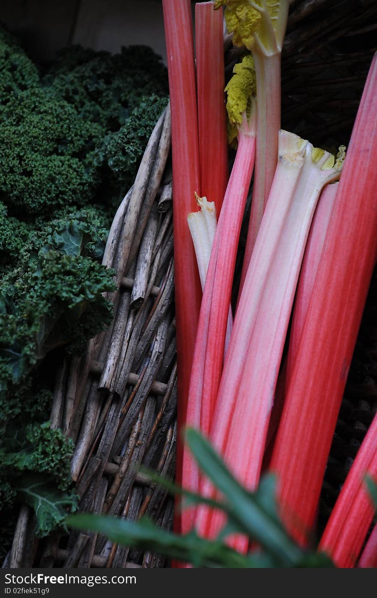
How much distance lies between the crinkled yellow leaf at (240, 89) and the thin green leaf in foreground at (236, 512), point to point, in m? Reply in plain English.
The crinkled yellow leaf at (240, 89) and the thin green leaf in foreground at (236, 512) sit about 0.412 m from each other.
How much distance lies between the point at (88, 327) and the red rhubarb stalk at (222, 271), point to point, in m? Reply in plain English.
The point at (88, 327) and the red rhubarb stalk at (222, 271) sit about 0.123 m from each other.
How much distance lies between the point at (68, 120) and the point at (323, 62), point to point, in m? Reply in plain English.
The point at (68, 120) and the point at (323, 62) sit about 0.278 m from each other.
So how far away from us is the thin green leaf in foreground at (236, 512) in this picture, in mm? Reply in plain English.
The depth of the thin green leaf in foreground at (236, 512) is 452 mm.
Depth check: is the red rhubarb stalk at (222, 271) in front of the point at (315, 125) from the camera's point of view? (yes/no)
yes
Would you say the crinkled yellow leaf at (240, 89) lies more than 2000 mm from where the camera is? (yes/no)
no
